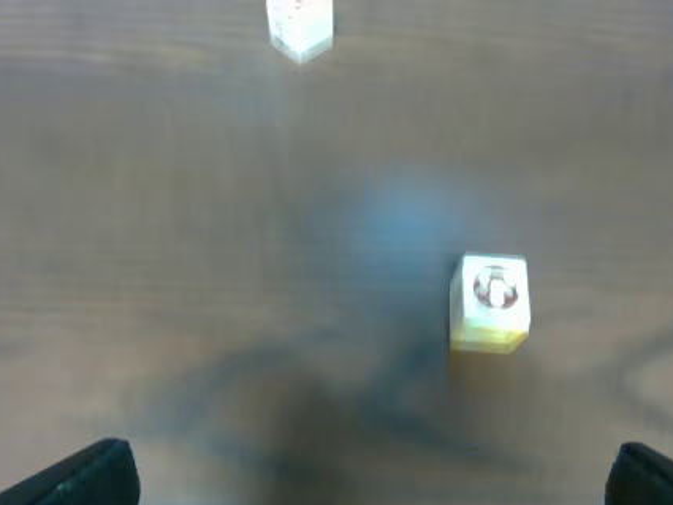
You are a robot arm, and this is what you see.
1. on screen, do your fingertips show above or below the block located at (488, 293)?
below
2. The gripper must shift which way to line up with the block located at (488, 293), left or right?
right
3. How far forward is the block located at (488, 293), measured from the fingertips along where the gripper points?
5.2 inches
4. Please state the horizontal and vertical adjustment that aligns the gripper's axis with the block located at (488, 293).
right 2.1 inches / down 1.2 inches
